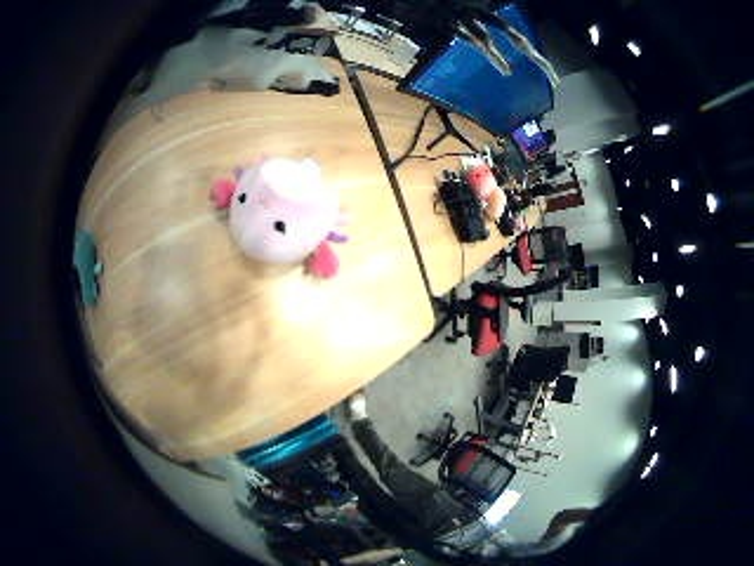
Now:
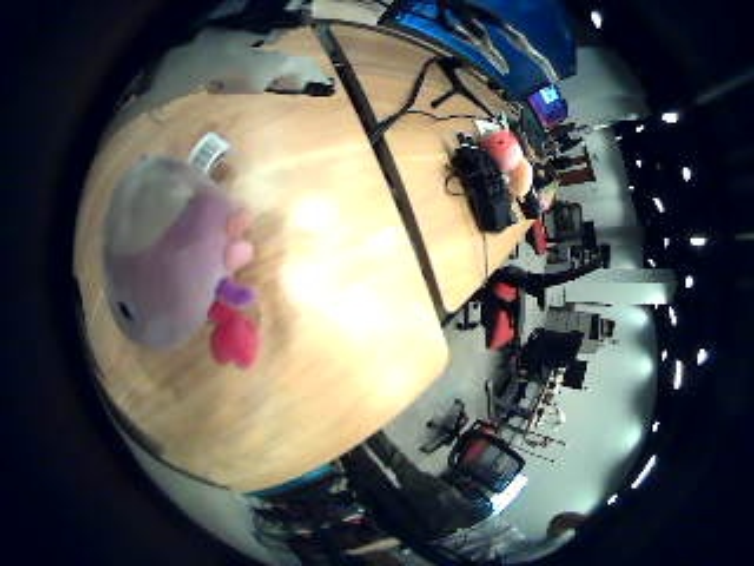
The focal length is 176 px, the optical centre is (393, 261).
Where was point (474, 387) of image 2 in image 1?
[464, 402]
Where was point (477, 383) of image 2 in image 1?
[466, 398]
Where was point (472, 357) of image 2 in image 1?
[460, 372]
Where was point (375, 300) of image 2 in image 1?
[388, 269]
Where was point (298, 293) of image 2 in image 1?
[347, 256]
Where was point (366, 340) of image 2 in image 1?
[381, 293]
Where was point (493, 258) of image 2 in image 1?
[471, 262]
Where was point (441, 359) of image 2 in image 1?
[429, 323]
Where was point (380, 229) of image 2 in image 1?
[392, 229]
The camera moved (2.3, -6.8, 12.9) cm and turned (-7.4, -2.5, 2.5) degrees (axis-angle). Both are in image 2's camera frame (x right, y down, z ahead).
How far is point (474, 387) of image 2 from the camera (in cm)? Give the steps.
Match in image 1: (464, 402)
Lens distortion: too large to triangulate
Depth by eye ~ 163.8 cm
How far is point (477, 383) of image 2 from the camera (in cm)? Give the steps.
Match in image 1: (466, 398)
Lens distortion: too large to triangulate
Depth by eye ~ 166.2 cm
